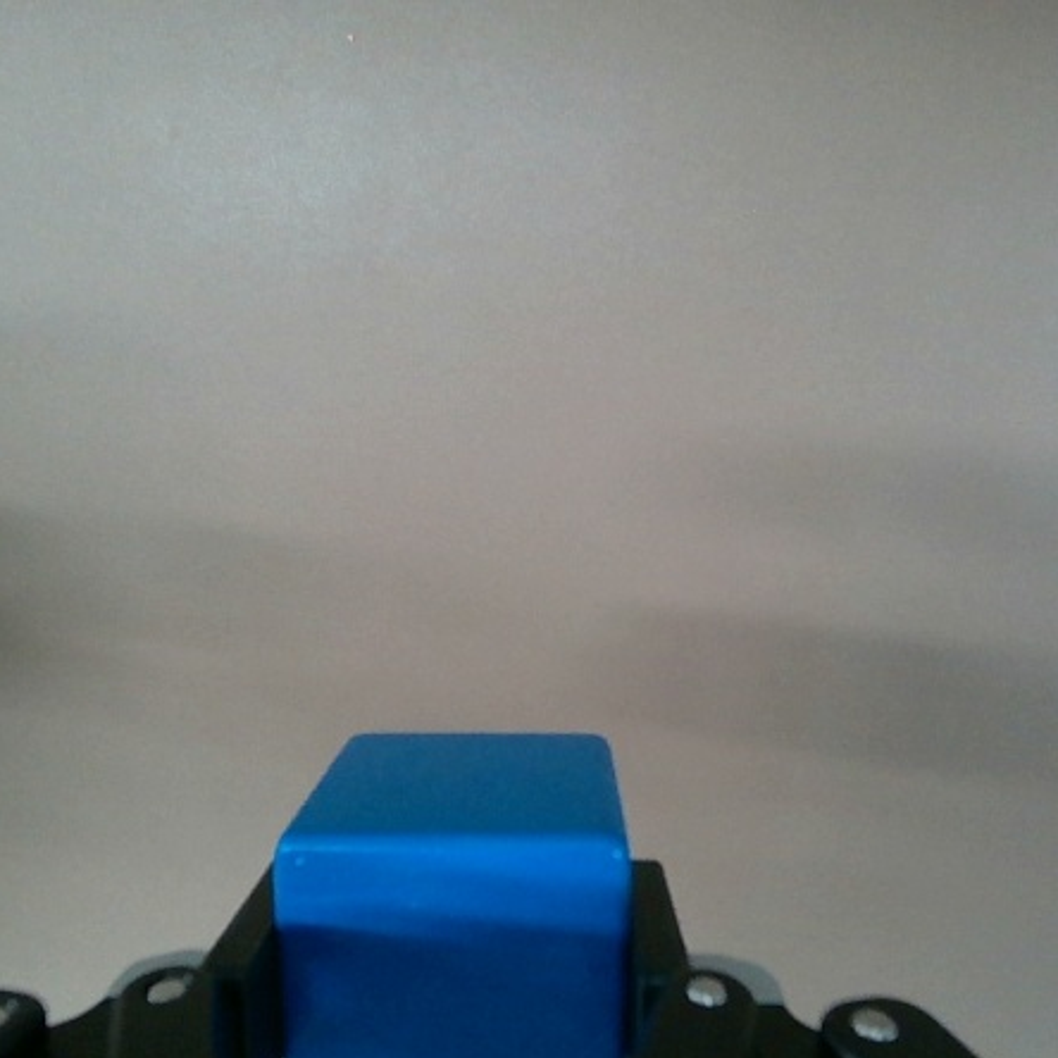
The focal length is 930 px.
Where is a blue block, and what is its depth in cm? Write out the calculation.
Position in the image: (456, 868)
Opposite edges: (282, 938), (627, 938)
Span in the image = 627 - 282 = 345 px
Physical span: about 4.9 cm
Distance from the camera = focal length * physical span / span in the image = 930 * 4.9 / 345 = 13.2 cm
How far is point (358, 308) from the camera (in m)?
0.38
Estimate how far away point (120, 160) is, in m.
0.38
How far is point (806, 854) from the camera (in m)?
0.42
